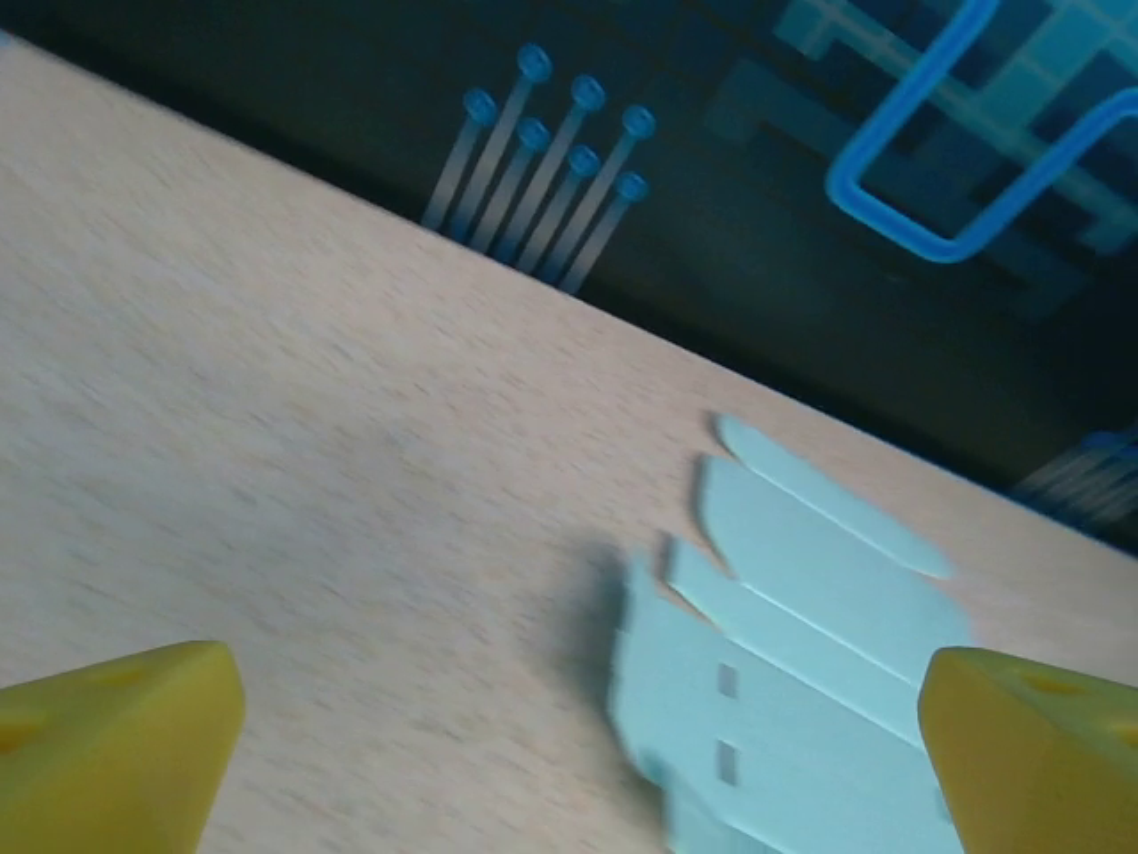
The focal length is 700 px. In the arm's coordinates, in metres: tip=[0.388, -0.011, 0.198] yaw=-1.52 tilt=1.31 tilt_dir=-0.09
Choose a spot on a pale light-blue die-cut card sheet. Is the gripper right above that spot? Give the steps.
Pale light-blue die-cut card sheet: pixel (801, 675)
Spot straight below the gripper: below the image
Offset right in the image ~ 0.237 m
Offset up in the image ~ 0.137 m
Image right, in the arm's axes = (cos(yaw), sin(yaw)) = (cos(-1.52), sin(-1.52)) = (0.051, -0.999)
Image up, in the arm's axes = (-sin(yaw), cos(yaw)) = (0.999, 0.051)
Move = offset right * image right + offset up * image up = 0.237 * (0.051, -0.999) + 0.137 * (0.999, 0.051) = (0.149, -0.230) m
Target = tip + move = (0.388, -0.011) + (0.149, -0.230) = (0.537, -0.241) m
Length of the move = sqrt(0.149**2 + (-0.230)**2) = 0.274 m
Lined up (within 0.02 m)? 0.274 >= 0.02, so no
